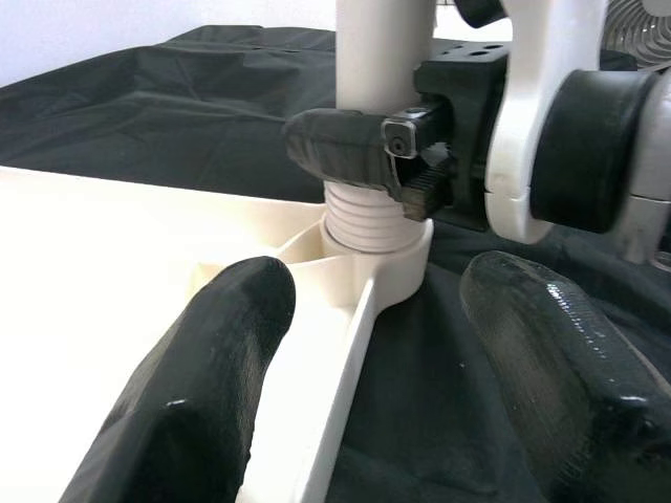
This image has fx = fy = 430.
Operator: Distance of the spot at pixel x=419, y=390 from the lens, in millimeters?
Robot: About 185 millimeters
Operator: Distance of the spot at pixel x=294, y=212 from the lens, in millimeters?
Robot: About 240 millimeters
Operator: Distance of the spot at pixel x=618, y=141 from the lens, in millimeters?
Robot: About 104 millimeters
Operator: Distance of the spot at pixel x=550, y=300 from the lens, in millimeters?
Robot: About 69 millimeters
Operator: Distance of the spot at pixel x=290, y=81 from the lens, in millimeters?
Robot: About 493 millimeters
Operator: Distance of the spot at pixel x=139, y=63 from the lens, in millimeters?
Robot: About 528 millimeters
